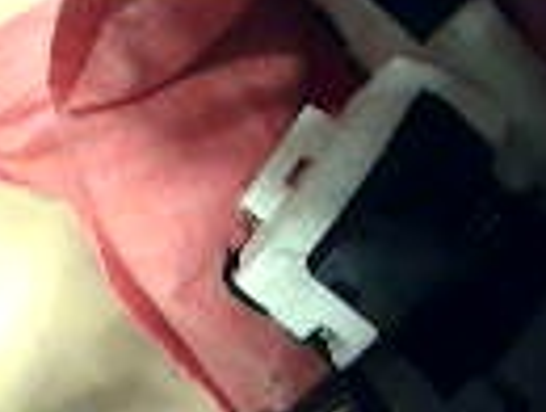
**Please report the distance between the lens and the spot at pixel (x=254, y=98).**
0.150 metres from the camera.

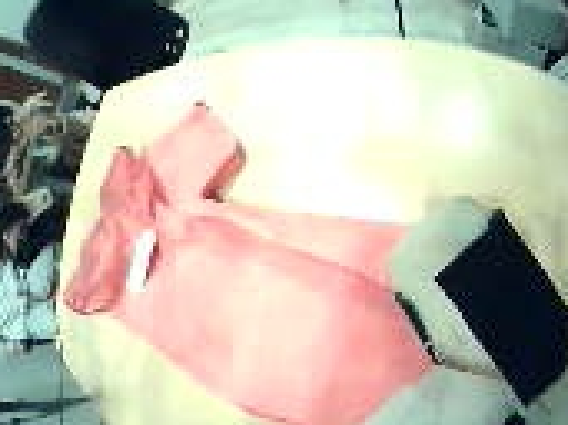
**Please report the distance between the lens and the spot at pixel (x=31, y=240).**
1.341 metres from the camera.

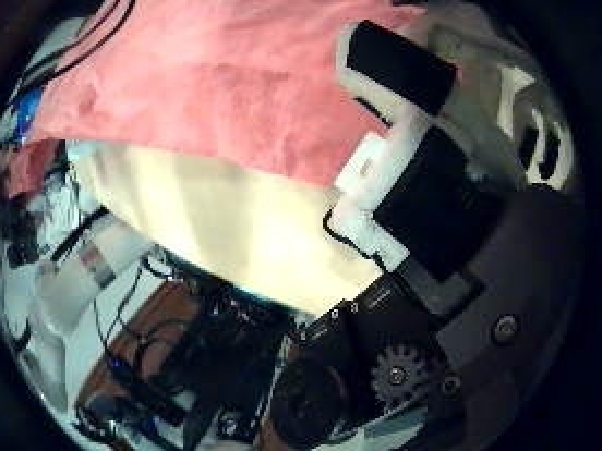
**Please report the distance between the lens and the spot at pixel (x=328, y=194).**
0.110 metres from the camera.

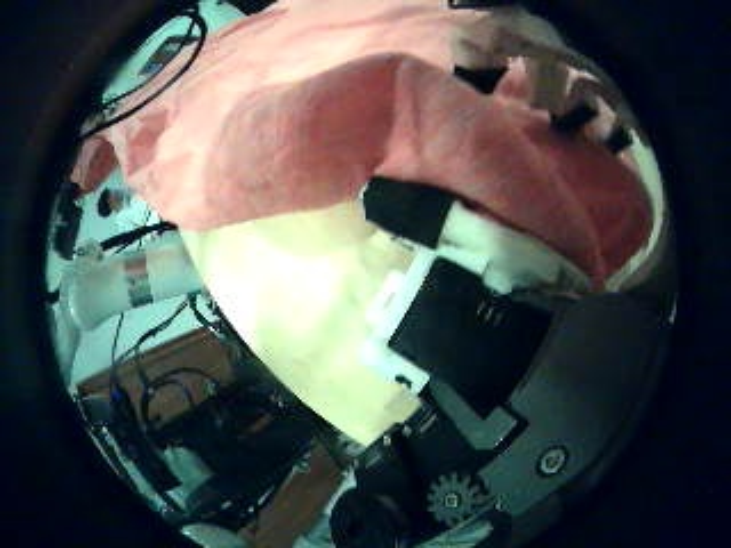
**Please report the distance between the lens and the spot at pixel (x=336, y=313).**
0.094 metres from the camera.

